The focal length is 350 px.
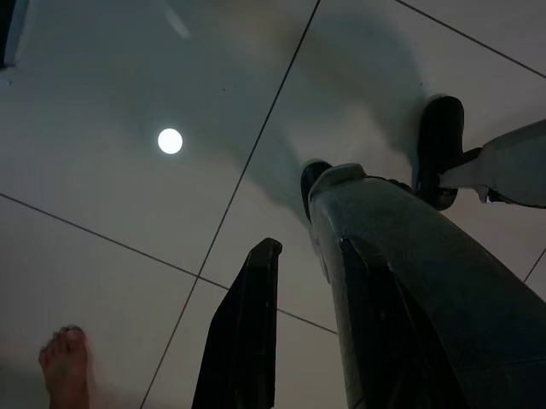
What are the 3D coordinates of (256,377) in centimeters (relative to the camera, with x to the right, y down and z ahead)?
(-0.4, 3.5, 6.9)

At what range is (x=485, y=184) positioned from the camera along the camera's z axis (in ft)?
1.265

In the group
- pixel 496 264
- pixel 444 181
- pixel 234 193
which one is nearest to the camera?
pixel 496 264

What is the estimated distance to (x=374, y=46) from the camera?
53.9 cm

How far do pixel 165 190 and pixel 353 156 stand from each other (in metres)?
0.328

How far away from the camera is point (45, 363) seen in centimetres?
66.8

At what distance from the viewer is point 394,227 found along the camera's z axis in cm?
14.4

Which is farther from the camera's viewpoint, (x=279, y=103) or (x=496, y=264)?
(x=279, y=103)

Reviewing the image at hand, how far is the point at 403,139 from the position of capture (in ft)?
1.893

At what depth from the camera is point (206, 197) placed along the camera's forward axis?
0.599 metres

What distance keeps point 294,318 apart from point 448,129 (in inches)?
16.67

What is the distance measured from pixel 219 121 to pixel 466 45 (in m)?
0.412

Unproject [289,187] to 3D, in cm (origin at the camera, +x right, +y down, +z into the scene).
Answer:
(2.0, -2.7, 59.5)

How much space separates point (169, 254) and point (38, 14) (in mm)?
428

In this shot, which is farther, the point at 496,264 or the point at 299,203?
the point at 299,203

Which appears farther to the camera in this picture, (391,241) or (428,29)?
(428,29)

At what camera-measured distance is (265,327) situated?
0.077 m

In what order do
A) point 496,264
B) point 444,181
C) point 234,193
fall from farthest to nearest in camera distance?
1. point 234,193
2. point 444,181
3. point 496,264

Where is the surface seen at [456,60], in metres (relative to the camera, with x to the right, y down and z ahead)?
(0.287, -0.231, 0.551)

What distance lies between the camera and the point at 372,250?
9.7 cm

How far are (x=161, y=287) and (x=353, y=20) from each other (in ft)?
1.847

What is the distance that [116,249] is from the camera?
2.041 ft

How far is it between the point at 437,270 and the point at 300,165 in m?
0.479
